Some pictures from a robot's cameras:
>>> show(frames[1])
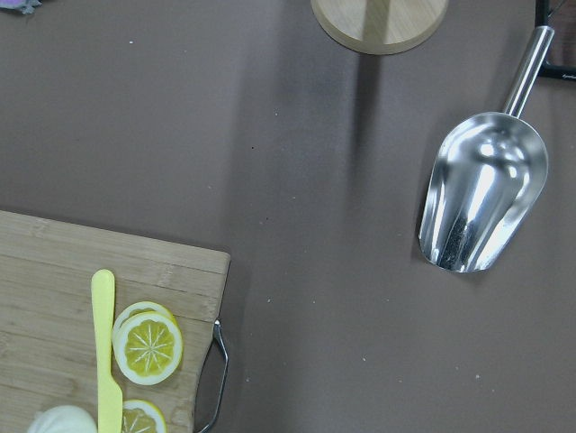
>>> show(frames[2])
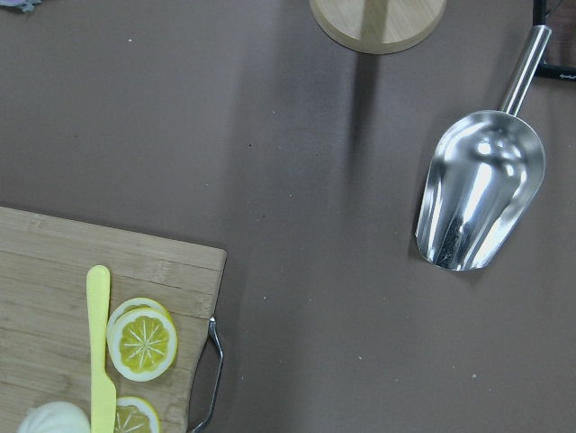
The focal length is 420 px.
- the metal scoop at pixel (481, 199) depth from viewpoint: 382mm
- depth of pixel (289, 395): 376mm
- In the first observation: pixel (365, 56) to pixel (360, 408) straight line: 352mm
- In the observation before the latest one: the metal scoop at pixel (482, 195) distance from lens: 384mm
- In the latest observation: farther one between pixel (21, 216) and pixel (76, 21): Pixel (76, 21)
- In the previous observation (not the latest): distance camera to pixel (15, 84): 451mm
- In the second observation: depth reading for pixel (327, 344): 384mm
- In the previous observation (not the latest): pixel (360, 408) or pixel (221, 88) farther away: Pixel (221, 88)
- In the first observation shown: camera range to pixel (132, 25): 462mm
